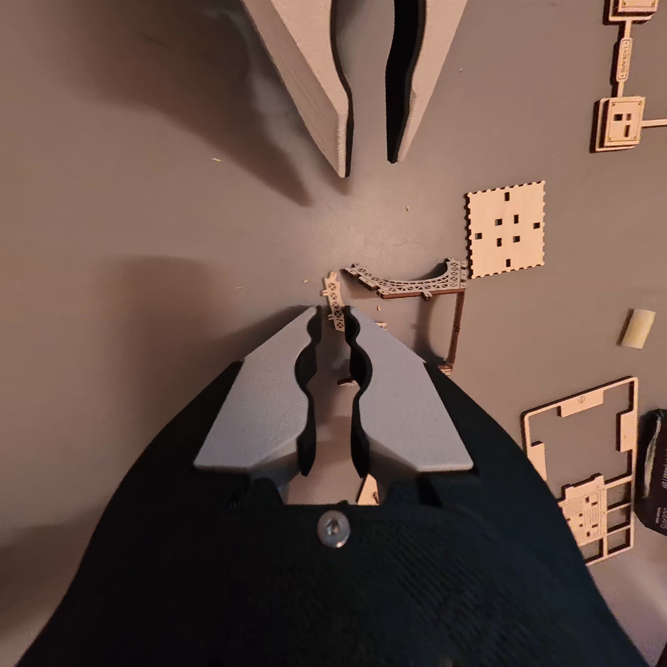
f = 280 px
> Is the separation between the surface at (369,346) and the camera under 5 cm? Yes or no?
no
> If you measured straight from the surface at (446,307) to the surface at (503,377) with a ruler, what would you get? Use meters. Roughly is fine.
0.06 m
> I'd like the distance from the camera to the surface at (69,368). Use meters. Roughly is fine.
0.14 m
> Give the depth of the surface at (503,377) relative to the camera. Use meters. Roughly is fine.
0.18 m
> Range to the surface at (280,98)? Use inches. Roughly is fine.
5 in
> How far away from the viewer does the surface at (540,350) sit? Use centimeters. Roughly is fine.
18 cm
